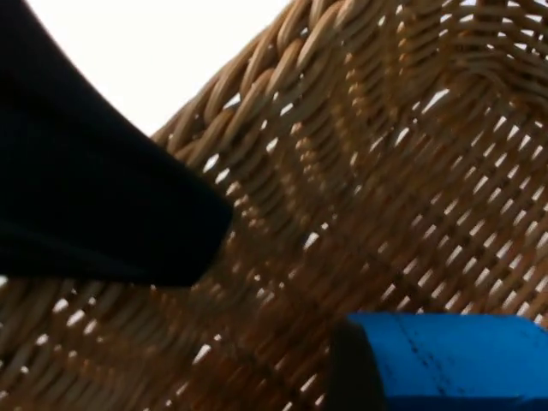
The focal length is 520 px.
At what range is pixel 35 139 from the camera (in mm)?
82

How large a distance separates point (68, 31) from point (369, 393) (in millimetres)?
351

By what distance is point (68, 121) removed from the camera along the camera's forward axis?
8.4 cm

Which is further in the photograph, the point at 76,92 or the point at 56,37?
the point at 56,37

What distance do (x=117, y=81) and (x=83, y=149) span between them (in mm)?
269

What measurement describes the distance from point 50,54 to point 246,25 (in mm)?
290

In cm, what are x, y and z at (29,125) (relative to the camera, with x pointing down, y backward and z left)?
(-1.5, -8.1, 3.7)

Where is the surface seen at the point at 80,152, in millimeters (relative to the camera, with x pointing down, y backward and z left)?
(-11, -87, 32)

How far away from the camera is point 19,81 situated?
0.08 metres

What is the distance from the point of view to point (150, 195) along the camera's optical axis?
3.91 inches

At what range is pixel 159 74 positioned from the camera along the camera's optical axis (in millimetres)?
337

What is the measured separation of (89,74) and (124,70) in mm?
23

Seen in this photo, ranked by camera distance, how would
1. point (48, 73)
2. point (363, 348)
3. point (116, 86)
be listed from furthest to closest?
point (116, 86), point (363, 348), point (48, 73)

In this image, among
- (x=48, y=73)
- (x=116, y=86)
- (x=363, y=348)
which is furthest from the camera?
(x=116, y=86)

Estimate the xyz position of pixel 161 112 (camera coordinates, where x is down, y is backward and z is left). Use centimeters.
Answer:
(-6.7, -32.3, 6.9)

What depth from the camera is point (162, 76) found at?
335 millimetres

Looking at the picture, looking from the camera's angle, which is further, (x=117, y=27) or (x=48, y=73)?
(x=117, y=27)

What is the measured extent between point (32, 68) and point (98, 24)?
314 mm

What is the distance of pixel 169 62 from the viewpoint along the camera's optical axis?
34.0 centimetres

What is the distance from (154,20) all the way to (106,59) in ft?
0.14

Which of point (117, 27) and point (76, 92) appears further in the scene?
point (117, 27)

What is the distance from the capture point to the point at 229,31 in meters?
0.35

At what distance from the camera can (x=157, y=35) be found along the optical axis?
35.2 cm
